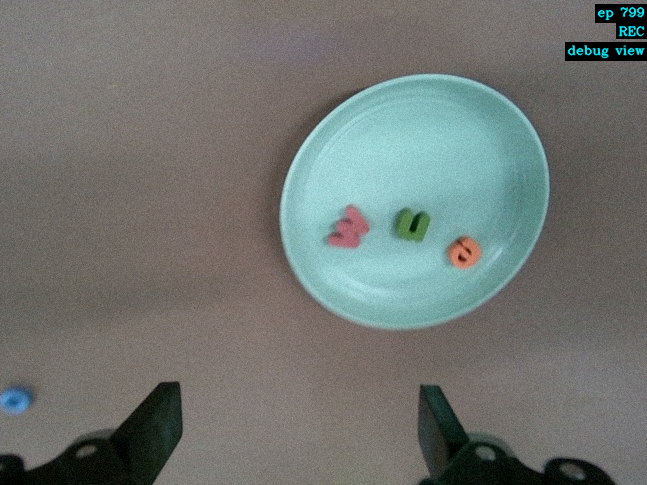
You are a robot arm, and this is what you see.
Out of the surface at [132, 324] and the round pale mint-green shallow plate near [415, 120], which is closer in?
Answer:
round pale mint-green shallow plate near [415, 120]
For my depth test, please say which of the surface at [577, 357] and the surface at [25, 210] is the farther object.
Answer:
surface at [577, 357]
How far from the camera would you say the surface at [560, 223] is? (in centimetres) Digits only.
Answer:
33.2
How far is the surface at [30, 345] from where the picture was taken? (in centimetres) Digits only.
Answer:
35.7
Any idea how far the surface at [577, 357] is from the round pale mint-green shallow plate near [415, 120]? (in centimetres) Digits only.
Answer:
29.9
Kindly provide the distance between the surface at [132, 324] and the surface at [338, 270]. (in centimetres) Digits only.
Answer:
18.7
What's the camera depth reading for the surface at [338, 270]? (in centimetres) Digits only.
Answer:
33.2
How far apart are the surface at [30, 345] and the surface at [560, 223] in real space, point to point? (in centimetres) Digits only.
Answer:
47.0
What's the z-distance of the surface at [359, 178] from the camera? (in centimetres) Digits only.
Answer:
30.4
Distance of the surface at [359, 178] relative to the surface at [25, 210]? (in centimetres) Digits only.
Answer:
25.2
